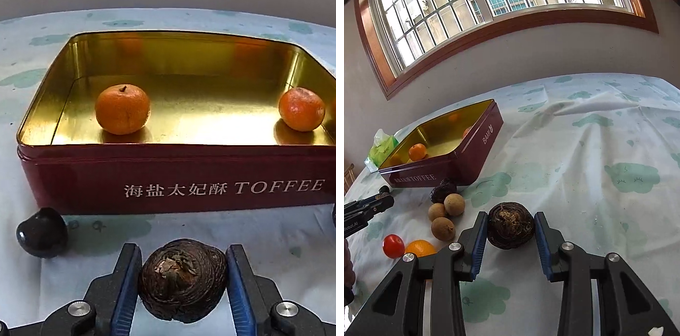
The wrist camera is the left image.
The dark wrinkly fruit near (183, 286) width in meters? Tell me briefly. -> 0.032 m wide.
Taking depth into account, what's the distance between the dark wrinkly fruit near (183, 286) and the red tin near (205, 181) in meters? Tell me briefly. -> About 0.069 m, straight-line.
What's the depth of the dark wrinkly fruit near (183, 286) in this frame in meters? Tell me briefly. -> It's about 0.102 m away.
